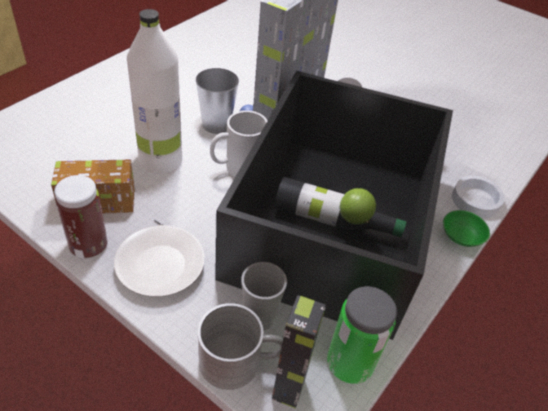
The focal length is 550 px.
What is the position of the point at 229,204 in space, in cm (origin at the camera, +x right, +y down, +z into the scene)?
(-6.6, -0.2, 81.3)

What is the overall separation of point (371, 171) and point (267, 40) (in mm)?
336

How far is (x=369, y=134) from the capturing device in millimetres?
1094

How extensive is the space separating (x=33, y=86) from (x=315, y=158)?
175.6 cm

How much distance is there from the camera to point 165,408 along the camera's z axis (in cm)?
147.5

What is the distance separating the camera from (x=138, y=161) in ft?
3.60

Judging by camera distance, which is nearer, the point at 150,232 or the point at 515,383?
the point at 150,232

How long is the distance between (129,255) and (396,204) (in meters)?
0.51

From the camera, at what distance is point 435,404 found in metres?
1.55

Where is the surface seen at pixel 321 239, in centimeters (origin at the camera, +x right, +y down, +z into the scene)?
(6.6, 4.7, 77.0)

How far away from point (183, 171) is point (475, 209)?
0.57 metres

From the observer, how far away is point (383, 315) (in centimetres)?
71.4

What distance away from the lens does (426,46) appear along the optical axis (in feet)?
4.95

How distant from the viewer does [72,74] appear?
249.2 centimetres

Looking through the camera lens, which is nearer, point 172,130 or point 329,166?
point 172,130

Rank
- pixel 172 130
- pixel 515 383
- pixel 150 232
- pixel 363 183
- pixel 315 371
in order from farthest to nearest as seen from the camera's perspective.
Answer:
pixel 515 383 → pixel 363 183 → pixel 172 130 → pixel 150 232 → pixel 315 371

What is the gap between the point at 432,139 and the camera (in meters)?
1.06
